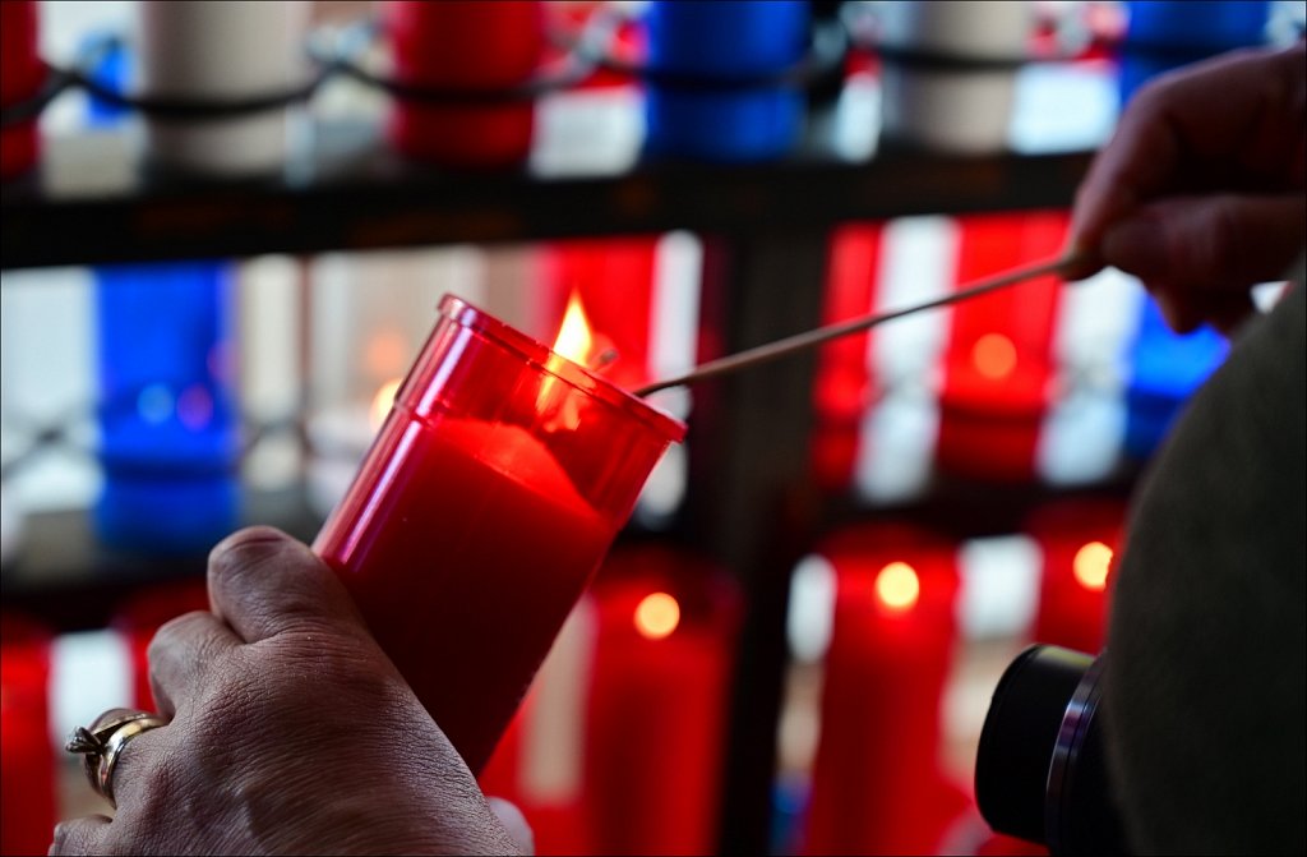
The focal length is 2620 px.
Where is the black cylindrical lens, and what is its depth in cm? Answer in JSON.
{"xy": [1025, 740], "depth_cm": 70.1}
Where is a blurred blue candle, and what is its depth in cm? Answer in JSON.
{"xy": [165, 406], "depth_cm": 110.0}
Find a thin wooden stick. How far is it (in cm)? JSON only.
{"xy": [859, 323], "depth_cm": 76.5}
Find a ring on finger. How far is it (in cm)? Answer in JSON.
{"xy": [109, 745], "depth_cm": 67.9}
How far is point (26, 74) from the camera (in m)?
0.91
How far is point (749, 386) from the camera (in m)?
1.13
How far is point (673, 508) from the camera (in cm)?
119.4
